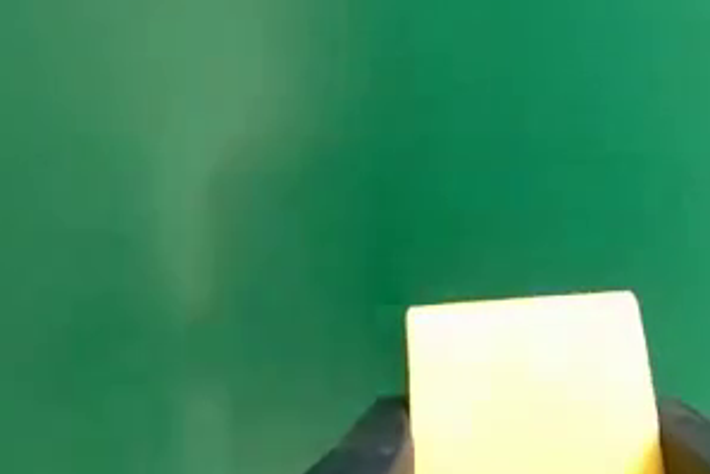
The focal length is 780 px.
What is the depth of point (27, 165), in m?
0.106
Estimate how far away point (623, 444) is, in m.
0.093
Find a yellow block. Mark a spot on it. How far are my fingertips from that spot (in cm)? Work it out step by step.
Where the fingertips would meet: pixel (545, 432), depth ~ 10.9 cm
Yellow block: pixel (530, 413), depth ~ 9.5 cm
Ahead = object depth - fingertip depth = 9.5 - 10.9 = -1.4 cm
Right of the fingertips ~ -0.3 cm
Down from the fingertips ~ -0.5 cm
Total distance = sqrt(ahead**2 + right**2 + down**2) = sqrt((-1.4)**2 + (-0.3)**2 + (-0.5)**2) = 1.5 cm
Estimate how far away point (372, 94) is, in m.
0.110
